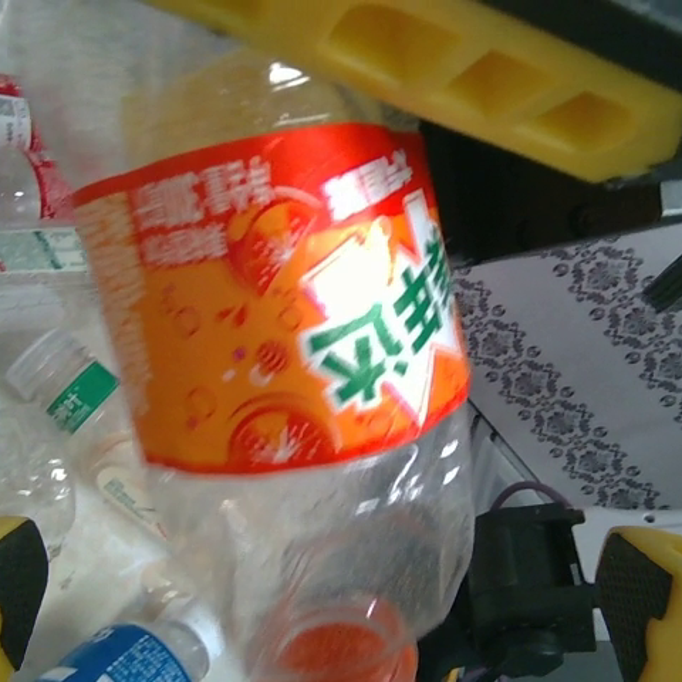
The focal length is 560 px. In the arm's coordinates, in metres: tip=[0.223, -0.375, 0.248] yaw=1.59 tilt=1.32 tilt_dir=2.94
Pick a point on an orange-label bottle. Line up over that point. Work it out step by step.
Orange-label bottle: at (284, 284)
Where the gripper would land: (320, 549)
Error right in the image: about -0.036 m
Error up in the image: about 0.009 m
Image right, in the arm's axes = (cos(yaw), sin(yaw)) = (cos(1.59), sin(1.59)) = (-0.019, 1.000)
Image up, in the arm's axes = (-sin(yaw), cos(yaw)) = (-1.000, -0.019)
Move = error right * image right + error up * image up = -0.036 * (-0.019, 1.000) + 0.009 * (-1.000, -0.019) = (-0.008, -0.036) m
New position = tip + move = (0.223, -0.375) + (-0.008, -0.036) = (0.215, -0.411) m
Length of the move = sqrt((-0.008)^2 + (-0.036)^2) = 0.037 m
Lined up to begin with (within 0.02 m)? 0.037 >= 0.02, so no
